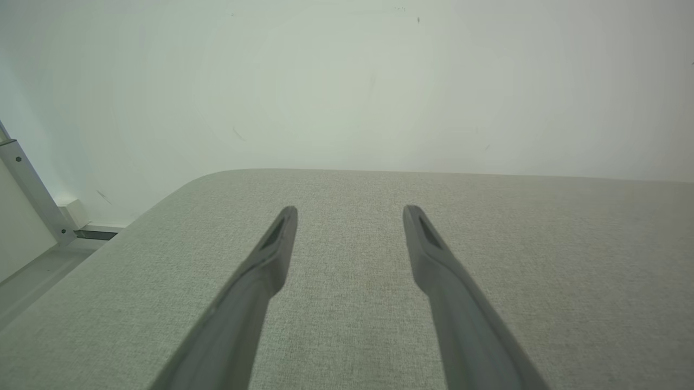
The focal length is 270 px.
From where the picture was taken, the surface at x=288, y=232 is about 97 mm away.
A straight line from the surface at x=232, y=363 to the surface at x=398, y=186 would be 363 mm long.
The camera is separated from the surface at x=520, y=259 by 260 mm.
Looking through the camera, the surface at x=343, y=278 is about 243 mm away.
